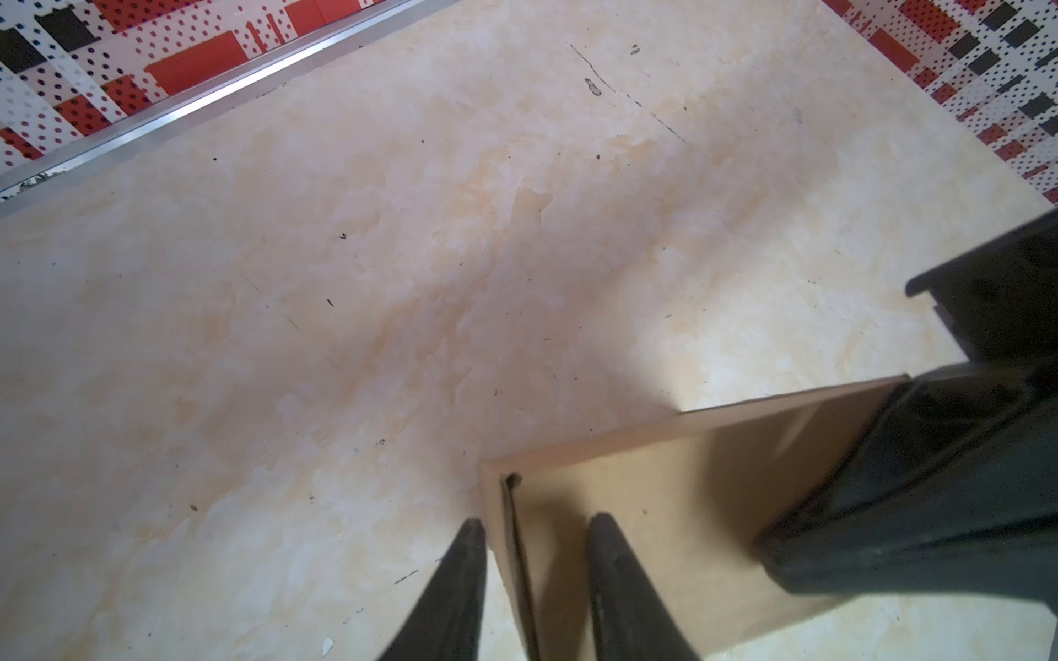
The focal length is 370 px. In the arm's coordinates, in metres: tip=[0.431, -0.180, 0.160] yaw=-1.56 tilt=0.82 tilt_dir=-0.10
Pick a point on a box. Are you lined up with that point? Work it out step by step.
Box: pixel (696, 478)
Where the gripper would land if lowered vertically: (533, 541)
Error right in the image ~ 0.045 m
Error up in the image ~ 0.015 m
Image right, in the arm's axes = (cos(yaw), sin(yaw)) = (cos(-1.56), sin(-1.56)) = (0.011, -1.000)
Image up, in the arm's axes = (-sin(yaw), cos(yaw)) = (1.000, 0.011)
Move = error right * image right + error up * image up = 0.045 * (0.011, -1.000) + 0.015 * (1.000, 0.011) = (0.015, -0.045) m
New position = tip + move = (0.431, -0.180) + (0.015, -0.045) = (0.446, -0.225) m
Distance to move = sqrt(0.015**2 + (-0.045)**2) = 0.047 m
Lined up (within 0.02 m)? 0.047 >= 0.02, so no
